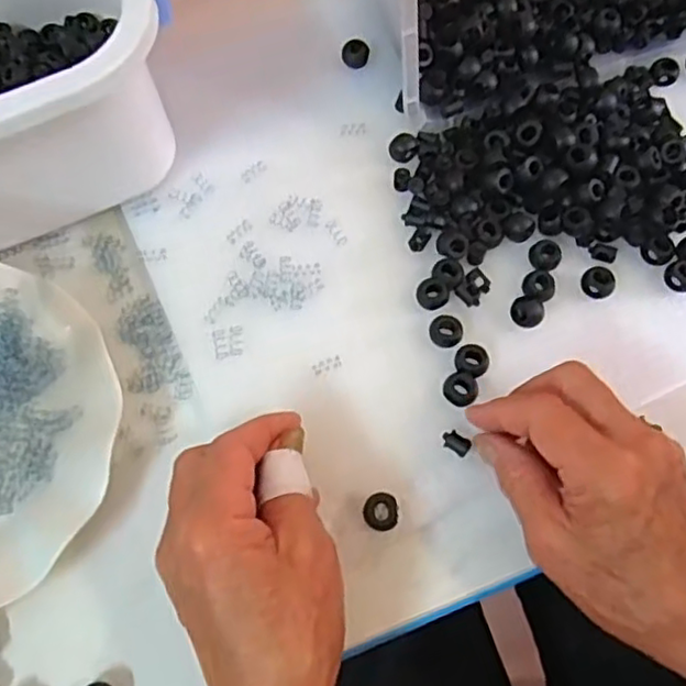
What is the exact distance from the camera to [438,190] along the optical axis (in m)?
0.41

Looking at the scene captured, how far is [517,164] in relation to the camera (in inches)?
15.60

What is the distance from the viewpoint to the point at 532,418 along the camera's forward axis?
306 millimetres

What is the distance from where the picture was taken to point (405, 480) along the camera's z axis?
35.7 centimetres

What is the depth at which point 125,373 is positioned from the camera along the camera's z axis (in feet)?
1.27

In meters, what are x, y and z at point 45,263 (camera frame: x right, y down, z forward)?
(-0.176, -0.047, 0.416)

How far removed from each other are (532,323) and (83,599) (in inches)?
10.48

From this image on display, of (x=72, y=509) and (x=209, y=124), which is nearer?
(x=72, y=509)

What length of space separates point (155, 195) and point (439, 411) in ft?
0.70

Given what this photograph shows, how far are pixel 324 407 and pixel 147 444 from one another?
0.316ft

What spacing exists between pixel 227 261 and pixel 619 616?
26.4 cm

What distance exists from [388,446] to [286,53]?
0.864 feet

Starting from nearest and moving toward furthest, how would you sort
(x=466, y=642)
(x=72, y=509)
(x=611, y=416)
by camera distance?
(x=611, y=416)
(x=72, y=509)
(x=466, y=642)

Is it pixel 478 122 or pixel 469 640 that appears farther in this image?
pixel 469 640

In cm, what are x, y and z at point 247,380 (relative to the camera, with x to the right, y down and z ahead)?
(-5.1, 2.0, 37.6)

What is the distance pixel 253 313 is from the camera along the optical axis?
38.8 cm

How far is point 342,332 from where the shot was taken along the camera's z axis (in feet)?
1.26

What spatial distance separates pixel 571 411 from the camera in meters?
0.30

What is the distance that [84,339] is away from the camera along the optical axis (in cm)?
37.0

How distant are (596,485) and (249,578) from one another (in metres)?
0.14

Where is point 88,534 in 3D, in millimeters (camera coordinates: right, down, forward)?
(-128, 96, 359)

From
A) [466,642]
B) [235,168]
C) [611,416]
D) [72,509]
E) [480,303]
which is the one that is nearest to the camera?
[611,416]

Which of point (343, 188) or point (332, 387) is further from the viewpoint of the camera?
point (343, 188)
